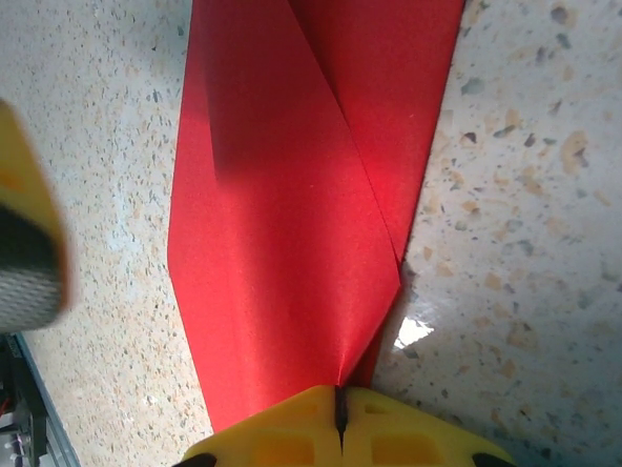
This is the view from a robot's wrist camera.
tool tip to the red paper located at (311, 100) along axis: 1.0 inches
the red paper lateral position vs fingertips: 0.3 inches to the left
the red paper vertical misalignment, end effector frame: 2.5 inches up
